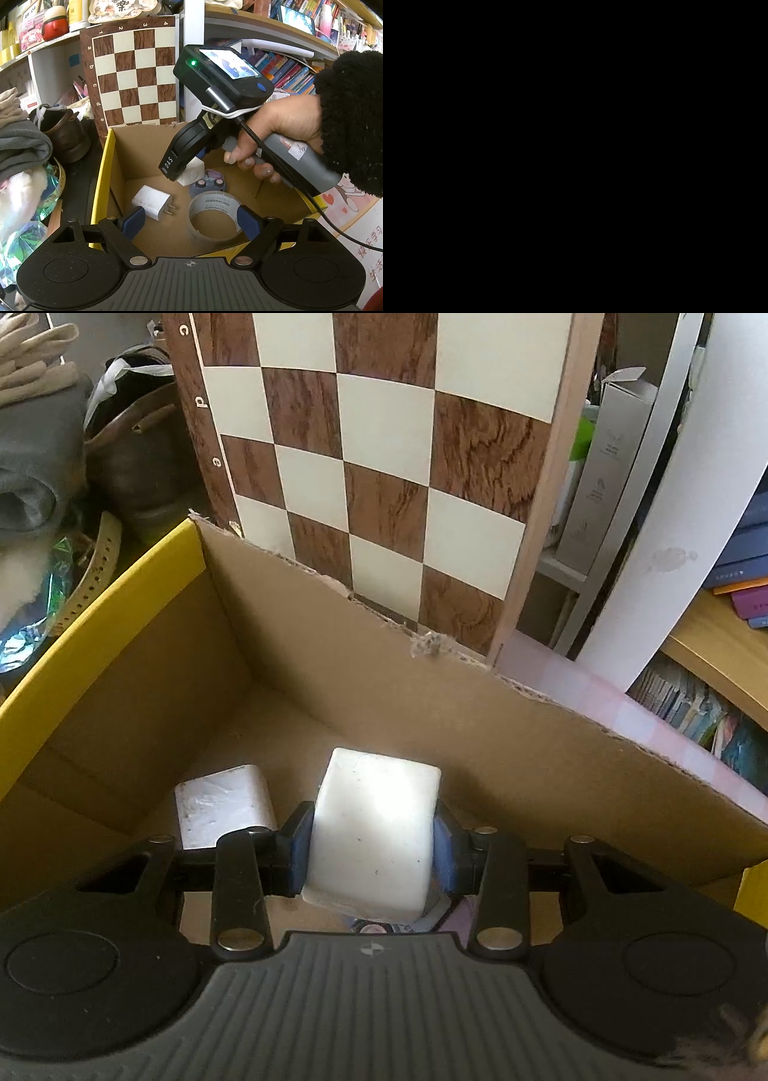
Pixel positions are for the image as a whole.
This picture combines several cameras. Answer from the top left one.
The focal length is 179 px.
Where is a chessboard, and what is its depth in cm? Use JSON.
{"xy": [134, 78], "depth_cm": 24.2}
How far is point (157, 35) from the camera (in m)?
0.205
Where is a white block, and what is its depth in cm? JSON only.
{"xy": [192, 172], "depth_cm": 24.2}
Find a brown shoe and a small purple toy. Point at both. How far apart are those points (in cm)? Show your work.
Brown shoe: at (65, 134), depth ≈ 25.5 cm
Small purple toy: at (211, 183), depth ≈ 27.8 cm
Offset in the image plane ≈ 26.8 cm
Depth offset = 27.8 - 25.5 = 2.3 cm
Straight-line distance = √(offset in the image plane² + depth offset²) = √(26.8² + 2.3²) = 26.9 cm
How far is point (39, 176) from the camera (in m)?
0.207
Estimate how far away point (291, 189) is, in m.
0.208
